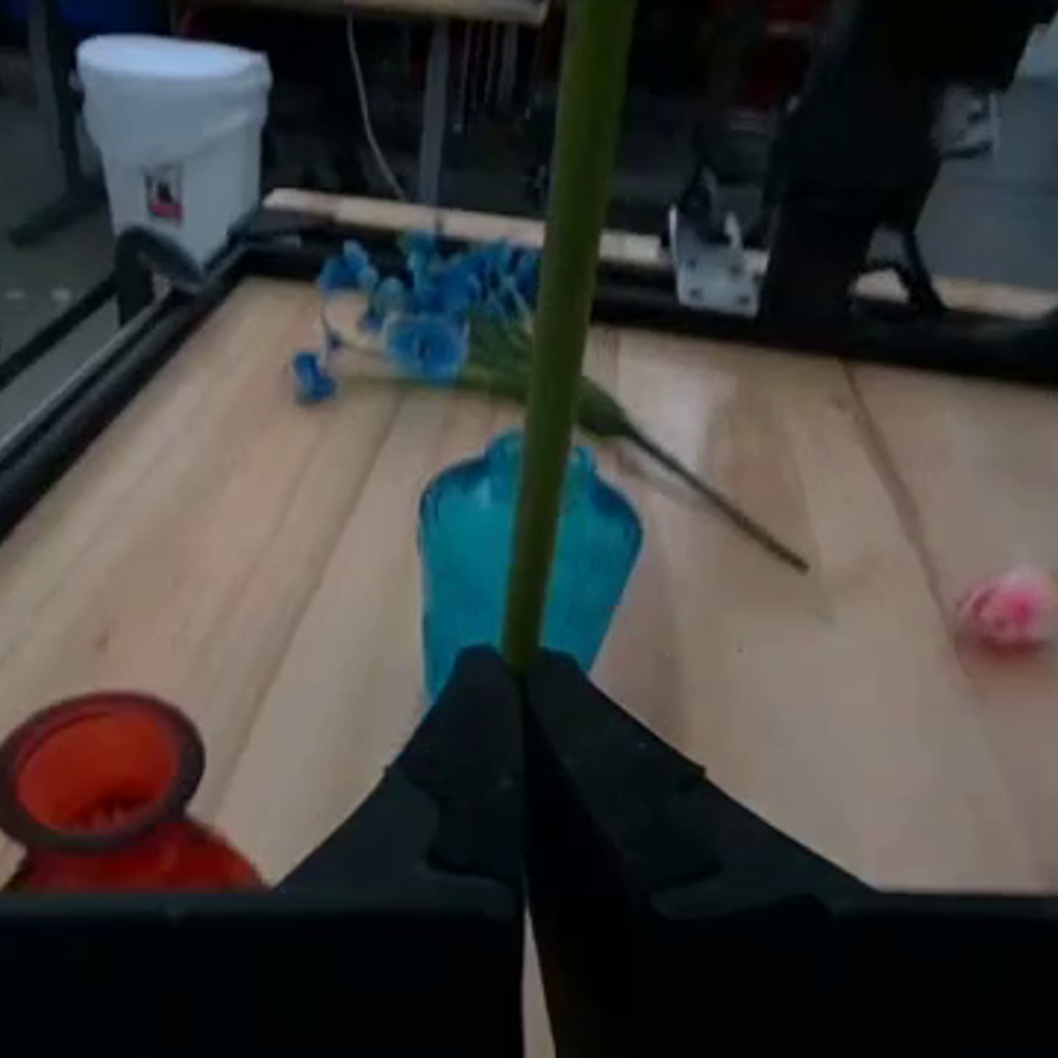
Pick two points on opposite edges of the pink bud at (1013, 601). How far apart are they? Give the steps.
Physical span: about 3.1 cm
Edge pixels: (1013, 568), (1013, 648)
Span in pixels = 648 - 568 = 80 px
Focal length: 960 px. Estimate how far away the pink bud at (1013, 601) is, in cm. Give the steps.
Depth = focal length * physical span / span in pixels = 960 * 3.1 / 80 = 37.2 cm
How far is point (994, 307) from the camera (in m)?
0.626
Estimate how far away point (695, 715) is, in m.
0.343
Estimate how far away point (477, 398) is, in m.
0.519
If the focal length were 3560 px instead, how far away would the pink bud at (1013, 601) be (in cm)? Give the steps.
Depth = focal length * physical span / span in pixels = 3560 * 3.1 / 80 = 137.9 cm
